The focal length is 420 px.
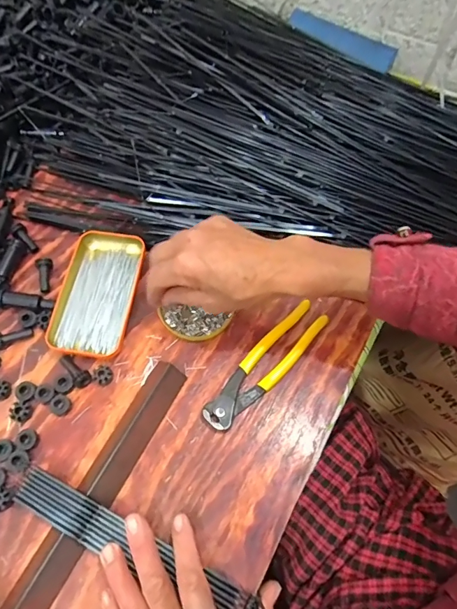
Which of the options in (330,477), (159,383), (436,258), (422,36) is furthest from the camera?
(422,36)

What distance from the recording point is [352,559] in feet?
1.527

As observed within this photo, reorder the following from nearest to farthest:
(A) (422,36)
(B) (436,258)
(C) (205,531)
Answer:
(B) (436,258) → (C) (205,531) → (A) (422,36)

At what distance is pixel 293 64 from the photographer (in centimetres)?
55.9

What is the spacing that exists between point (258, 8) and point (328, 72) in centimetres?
17.2

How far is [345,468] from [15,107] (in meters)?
0.618

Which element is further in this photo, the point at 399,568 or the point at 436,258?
the point at 399,568

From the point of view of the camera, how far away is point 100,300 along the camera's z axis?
46.1 cm

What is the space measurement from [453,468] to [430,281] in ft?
2.750

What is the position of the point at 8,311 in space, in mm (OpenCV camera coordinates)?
(-239, 8, 455)

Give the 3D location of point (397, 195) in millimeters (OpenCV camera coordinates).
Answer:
(205, -132, 510)

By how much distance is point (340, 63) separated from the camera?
576mm

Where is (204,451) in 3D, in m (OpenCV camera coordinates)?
(-0.023, 0.138, 0.394)

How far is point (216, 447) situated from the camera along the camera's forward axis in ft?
1.297

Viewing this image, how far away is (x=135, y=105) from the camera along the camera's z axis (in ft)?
1.698

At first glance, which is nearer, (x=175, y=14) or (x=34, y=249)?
(x=34, y=249)

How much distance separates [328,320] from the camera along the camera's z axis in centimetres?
45.1

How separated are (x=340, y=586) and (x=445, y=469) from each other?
68.2 centimetres

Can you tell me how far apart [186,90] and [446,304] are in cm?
41.7

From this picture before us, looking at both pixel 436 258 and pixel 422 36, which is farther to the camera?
pixel 422 36

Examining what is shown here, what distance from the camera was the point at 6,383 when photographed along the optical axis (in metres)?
0.416

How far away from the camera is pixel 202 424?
0.406 meters

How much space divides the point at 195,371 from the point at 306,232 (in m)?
0.203
